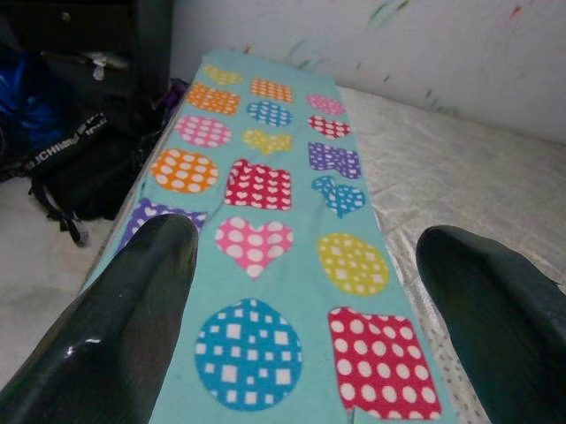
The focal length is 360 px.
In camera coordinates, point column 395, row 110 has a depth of 51.5 inches.
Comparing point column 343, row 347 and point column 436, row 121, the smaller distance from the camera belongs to point column 343, row 347.
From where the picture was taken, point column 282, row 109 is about 40.4 inches away.
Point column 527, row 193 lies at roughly 41.2 inches from the camera.
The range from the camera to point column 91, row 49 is 37.2 inches.
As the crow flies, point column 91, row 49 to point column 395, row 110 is 38.8 inches.
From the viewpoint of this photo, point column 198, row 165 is 27.9 inches away.
